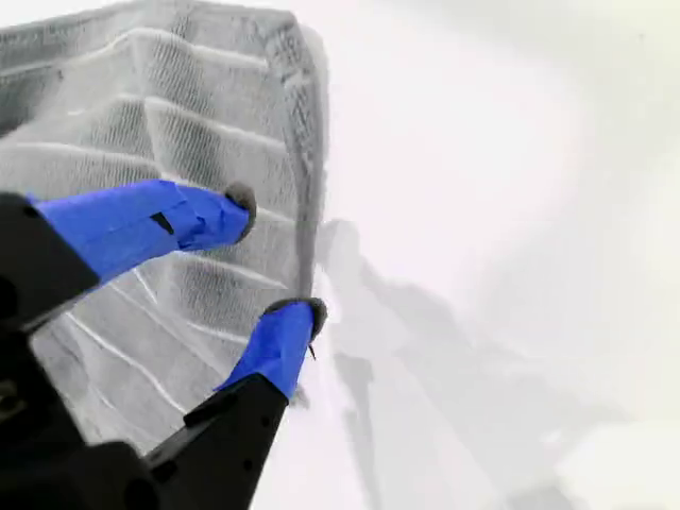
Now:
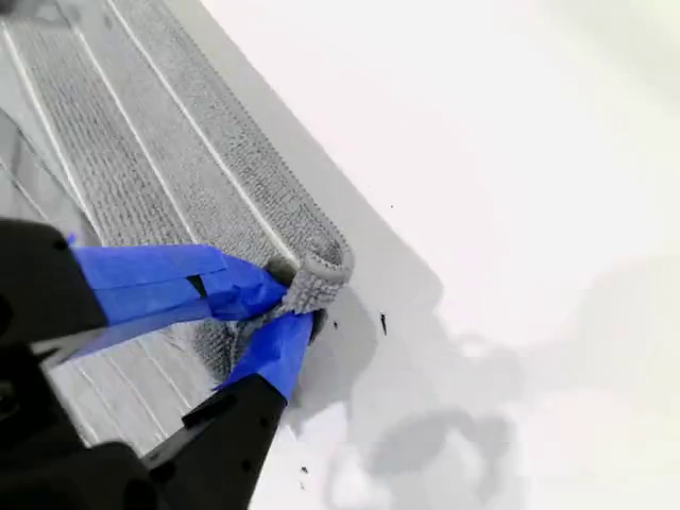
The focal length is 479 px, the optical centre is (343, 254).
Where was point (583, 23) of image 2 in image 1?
out of view
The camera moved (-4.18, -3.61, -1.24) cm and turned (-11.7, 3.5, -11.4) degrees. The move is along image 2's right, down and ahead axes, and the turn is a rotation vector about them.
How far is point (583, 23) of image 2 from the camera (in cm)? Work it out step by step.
Same point in image 1: out of view, so can't triangulate
Depth ≈ 14.5 cm
